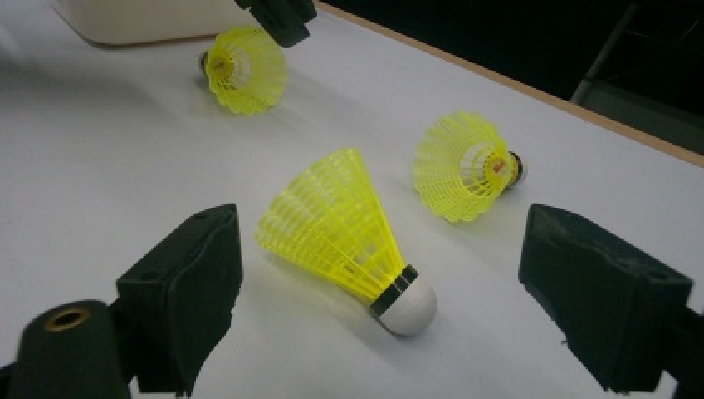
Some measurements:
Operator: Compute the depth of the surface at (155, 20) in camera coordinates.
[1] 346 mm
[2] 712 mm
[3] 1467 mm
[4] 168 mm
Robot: [1] 346 mm
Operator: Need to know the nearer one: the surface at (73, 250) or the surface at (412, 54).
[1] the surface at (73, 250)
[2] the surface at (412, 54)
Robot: [1] the surface at (73, 250)
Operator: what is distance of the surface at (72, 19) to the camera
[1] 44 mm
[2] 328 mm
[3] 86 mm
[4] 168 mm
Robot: [2] 328 mm
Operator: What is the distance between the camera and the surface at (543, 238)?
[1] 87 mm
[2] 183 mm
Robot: [1] 87 mm
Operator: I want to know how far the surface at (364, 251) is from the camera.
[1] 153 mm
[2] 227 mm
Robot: [1] 153 mm
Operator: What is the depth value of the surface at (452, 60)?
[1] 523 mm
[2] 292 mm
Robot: [1] 523 mm
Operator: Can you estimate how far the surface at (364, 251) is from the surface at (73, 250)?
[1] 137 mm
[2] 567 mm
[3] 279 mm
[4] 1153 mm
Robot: [1] 137 mm
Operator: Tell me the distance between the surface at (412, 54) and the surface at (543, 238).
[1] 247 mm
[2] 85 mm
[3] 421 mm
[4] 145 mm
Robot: [3] 421 mm
